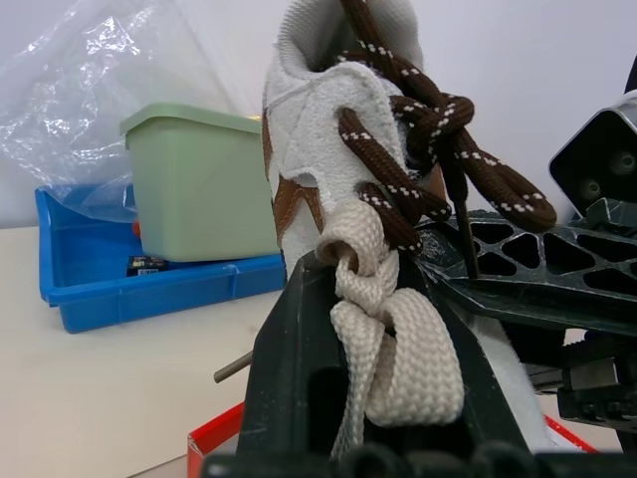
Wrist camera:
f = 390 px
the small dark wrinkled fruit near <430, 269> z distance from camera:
not visible
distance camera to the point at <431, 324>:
6 cm
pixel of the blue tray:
<90, 269>
